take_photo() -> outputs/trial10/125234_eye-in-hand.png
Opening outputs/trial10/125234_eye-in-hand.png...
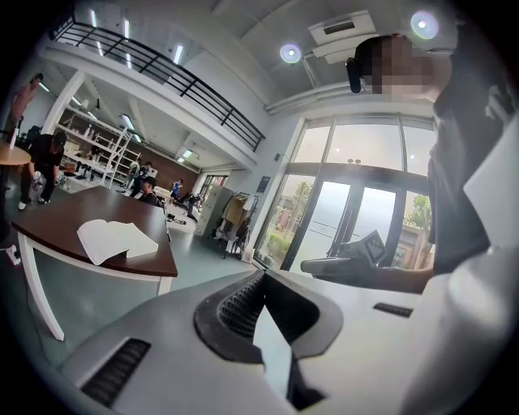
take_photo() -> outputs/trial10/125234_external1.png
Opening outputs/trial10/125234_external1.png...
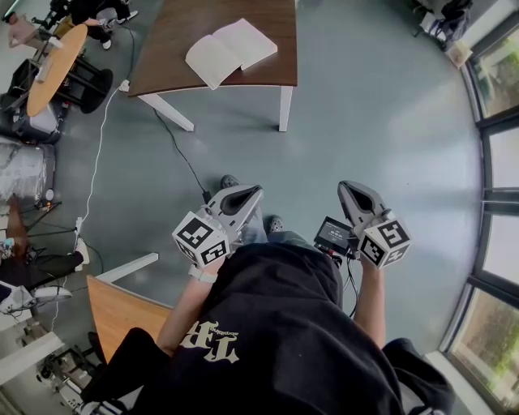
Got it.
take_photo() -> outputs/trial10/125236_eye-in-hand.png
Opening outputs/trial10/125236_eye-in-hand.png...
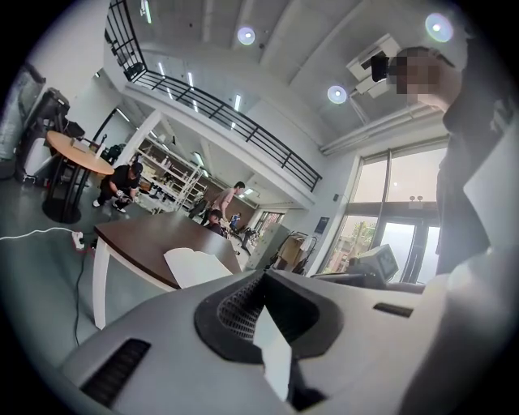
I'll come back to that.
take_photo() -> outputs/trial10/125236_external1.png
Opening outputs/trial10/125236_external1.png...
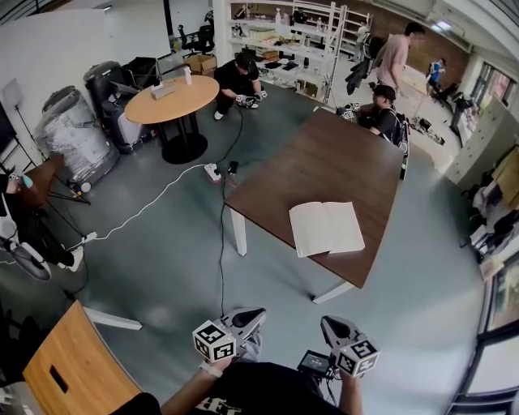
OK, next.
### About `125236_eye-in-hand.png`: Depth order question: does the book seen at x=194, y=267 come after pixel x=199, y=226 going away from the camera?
No.

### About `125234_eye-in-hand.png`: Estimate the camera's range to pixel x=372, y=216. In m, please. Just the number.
1.66

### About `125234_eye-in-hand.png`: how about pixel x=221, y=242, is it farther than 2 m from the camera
Yes.

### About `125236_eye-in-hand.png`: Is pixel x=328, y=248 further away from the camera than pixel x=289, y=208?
No.

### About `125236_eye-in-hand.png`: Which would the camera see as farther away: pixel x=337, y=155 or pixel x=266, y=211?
pixel x=266, y=211

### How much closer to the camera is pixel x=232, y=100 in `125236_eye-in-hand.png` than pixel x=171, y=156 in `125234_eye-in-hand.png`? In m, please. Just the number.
0.76

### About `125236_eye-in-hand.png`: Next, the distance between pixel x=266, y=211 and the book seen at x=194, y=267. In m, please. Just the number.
5.56

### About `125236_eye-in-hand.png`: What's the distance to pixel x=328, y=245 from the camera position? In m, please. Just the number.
2.61

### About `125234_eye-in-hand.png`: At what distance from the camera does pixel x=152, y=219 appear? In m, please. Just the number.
0.83

